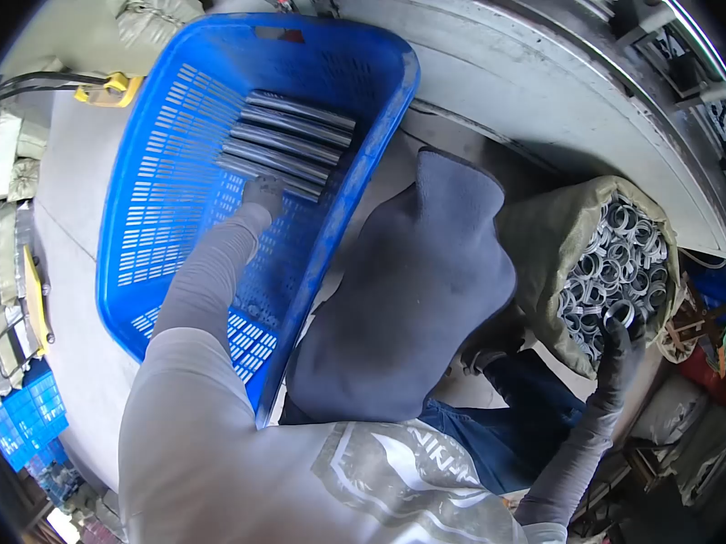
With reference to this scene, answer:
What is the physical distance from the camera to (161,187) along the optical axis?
1.911 feet

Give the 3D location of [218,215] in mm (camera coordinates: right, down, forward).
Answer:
(-481, -192, 830)

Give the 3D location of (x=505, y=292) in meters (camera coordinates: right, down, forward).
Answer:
(0.148, 0.020, 0.264)

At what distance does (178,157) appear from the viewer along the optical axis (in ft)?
1.92

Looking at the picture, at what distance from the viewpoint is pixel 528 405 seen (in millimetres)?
471

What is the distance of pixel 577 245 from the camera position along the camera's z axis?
376mm

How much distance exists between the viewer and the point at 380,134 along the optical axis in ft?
1.13

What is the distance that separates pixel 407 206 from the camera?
263 mm

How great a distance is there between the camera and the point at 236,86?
0.61 m

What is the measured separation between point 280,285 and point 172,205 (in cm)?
41.4

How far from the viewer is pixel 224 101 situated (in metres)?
0.62

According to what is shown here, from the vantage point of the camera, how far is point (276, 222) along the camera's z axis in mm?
796

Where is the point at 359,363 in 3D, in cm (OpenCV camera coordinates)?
(-0.4, 10.0, 29.3)
